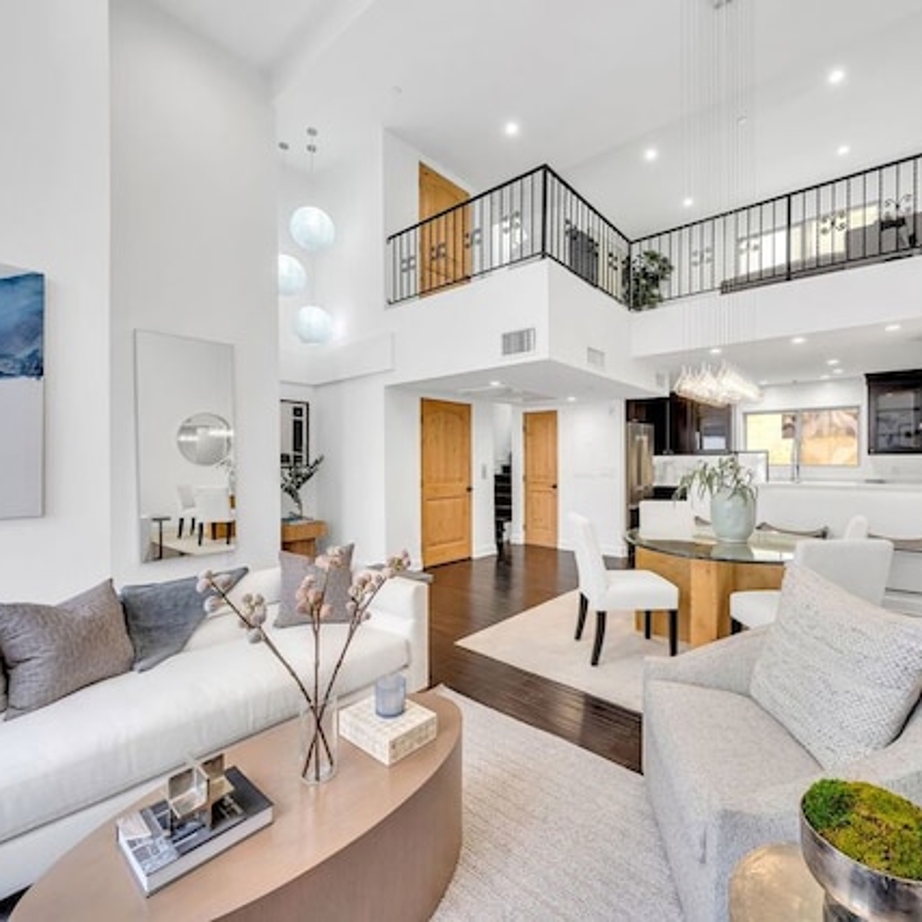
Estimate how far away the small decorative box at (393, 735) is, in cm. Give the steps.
Endpoints: (337, 731), (437, 731)
True size ≈ 32.2 cm
Size in the image = 437 - 337 = 100 px
Focal length ≈ 500 px
Distance = focal length * true size / size in the image = 500 * 32.2 / 100 = 161.0 cm
